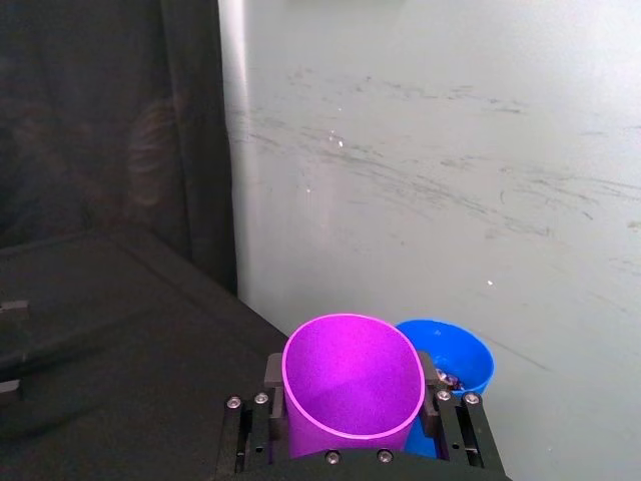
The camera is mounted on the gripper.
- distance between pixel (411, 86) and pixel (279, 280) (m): 0.582
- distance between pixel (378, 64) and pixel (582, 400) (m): 0.555
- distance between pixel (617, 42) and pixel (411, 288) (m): 0.427
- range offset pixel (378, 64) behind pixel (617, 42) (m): 0.219
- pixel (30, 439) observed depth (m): 0.356
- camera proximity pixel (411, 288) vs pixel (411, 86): pixel (411, 86)
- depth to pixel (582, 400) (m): 0.512
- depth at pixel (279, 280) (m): 1.001
